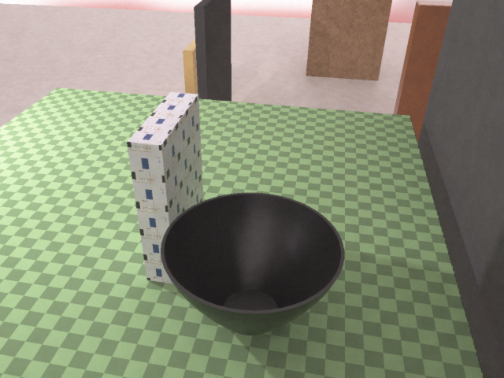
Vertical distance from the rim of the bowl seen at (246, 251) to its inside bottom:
13.1 cm
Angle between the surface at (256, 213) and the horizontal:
65 degrees
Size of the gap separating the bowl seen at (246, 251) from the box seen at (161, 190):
0.9 cm
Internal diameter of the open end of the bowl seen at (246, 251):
23.5 cm
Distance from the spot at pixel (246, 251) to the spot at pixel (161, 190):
17.7 cm
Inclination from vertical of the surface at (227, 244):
31 degrees
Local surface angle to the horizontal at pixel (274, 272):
55 degrees
